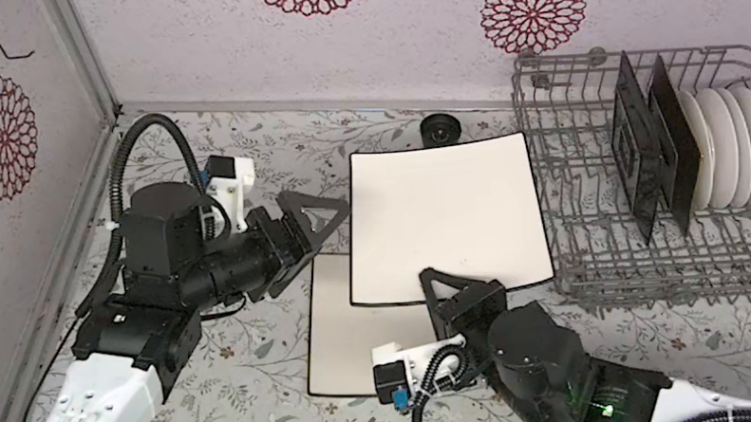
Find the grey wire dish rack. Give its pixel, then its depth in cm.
(684, 177), 98.1 cm
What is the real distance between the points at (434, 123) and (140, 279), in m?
0.546
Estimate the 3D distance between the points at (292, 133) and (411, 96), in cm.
22.3
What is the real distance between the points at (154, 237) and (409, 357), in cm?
25.2
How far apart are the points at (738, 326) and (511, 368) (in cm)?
56.5
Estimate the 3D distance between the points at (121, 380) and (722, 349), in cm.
76.4
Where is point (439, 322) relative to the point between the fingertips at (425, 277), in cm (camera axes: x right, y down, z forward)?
1.1, 3.0, -8.8
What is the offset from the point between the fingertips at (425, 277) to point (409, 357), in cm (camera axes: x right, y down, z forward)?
-1.7, 6.0, -9.7
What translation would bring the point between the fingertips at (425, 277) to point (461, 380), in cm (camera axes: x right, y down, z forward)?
3.1, 7.9, -10.7
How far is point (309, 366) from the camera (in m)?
0.915
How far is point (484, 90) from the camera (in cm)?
127.6
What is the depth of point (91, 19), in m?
1.138
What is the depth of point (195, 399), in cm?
90.4
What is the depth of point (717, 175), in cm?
100.7
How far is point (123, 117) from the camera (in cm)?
125.8
